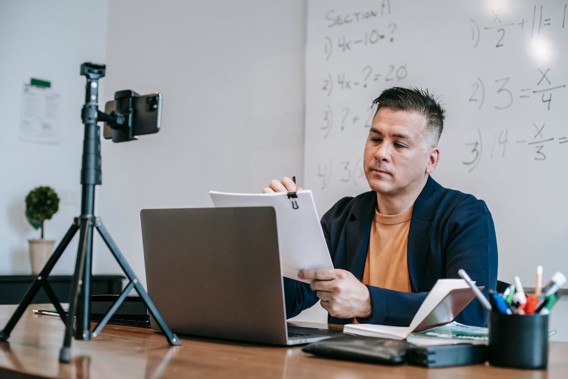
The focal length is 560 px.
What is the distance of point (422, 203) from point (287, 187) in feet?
1.46

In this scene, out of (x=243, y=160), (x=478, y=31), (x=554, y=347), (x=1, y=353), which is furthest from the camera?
(x=243, y=160)

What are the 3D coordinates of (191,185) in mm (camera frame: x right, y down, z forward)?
(-479, -23, 2889)

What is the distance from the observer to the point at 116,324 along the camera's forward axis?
3.90 feet

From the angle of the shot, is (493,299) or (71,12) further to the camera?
(71,12)

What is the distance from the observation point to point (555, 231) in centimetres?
184

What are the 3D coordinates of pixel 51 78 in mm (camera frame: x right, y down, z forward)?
(-1315, -627, 3139)

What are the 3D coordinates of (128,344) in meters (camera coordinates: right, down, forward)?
(-0.26, 0.26, 0.92)

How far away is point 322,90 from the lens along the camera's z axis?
2.45 m

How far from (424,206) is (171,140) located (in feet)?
5.84

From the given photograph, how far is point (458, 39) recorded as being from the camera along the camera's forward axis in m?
2.10

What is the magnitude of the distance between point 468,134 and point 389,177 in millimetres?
599

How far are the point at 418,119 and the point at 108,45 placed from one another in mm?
2376

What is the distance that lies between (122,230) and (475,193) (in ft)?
6.60

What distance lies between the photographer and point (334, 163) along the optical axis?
2.38 metres

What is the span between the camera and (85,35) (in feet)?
10.9

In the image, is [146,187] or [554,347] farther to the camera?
[146,187]

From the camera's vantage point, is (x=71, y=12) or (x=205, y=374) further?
(x=71, y=12)

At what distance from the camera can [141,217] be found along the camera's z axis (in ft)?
3.45

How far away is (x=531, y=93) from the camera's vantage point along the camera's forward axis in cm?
192

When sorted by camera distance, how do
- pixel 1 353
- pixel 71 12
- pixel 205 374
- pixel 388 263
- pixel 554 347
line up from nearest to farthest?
pixel 205 374 → pixel 1 353 → pixel 554 347 → pixel 388 263 → pixel 71 12

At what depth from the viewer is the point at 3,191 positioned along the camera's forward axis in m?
2.92

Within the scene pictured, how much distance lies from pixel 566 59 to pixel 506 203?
52cm
